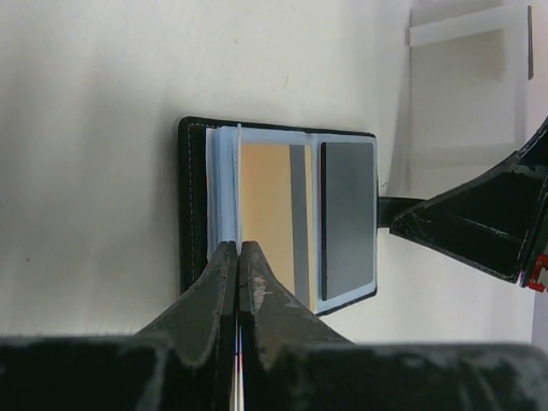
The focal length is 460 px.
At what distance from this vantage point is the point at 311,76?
0.837 ft

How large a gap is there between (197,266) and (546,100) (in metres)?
0.31

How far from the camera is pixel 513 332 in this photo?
60.9cm

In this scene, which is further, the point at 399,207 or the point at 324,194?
the point at 399,207

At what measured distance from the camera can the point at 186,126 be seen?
0.604 feet

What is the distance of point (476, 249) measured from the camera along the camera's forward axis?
0.922ft

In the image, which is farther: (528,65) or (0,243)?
(528,65)

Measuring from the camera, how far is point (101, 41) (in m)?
0.16

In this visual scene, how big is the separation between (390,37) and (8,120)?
26.9 centimetres

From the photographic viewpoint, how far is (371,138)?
28.6 centimetres

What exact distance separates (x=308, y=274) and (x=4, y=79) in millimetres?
159

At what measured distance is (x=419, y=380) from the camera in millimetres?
33

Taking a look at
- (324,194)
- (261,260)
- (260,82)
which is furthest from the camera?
(324,194)

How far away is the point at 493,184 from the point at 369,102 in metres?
0.09

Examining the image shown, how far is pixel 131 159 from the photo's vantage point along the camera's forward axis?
168 mm

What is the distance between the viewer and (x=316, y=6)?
259 mm

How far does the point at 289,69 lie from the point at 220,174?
0.08 m

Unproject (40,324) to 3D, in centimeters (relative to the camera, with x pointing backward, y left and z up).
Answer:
(-14.4, 7.5, -3.8)

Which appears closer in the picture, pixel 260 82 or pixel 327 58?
pixel 260 82

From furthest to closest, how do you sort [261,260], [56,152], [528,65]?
[528,65], [56,152], [261,260]

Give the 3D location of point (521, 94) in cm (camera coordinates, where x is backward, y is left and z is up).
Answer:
(-30.1, -15.7, 7.0)

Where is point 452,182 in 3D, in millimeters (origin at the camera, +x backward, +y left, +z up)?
(-332, -124, 16)

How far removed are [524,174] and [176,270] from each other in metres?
0.20
